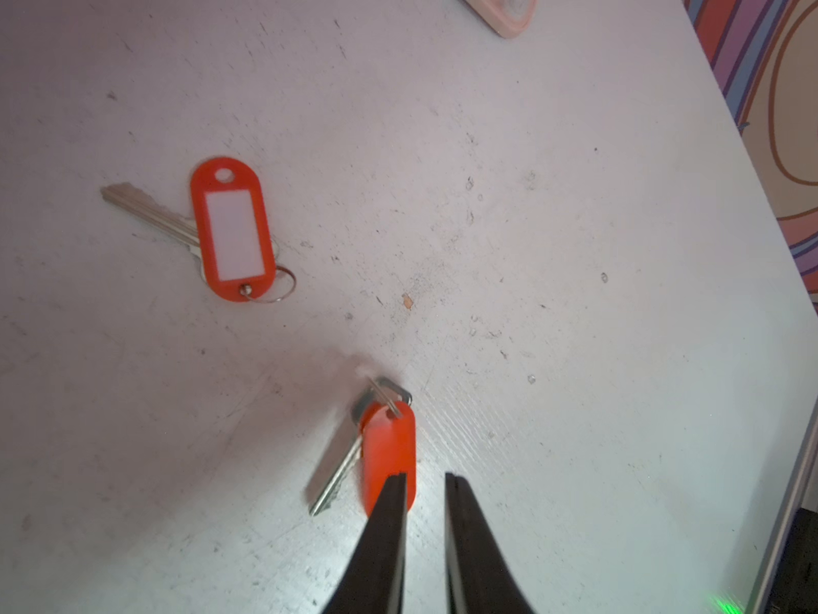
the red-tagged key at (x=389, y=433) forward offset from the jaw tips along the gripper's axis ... 3.4cm
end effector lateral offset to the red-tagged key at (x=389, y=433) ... left 1.3cm
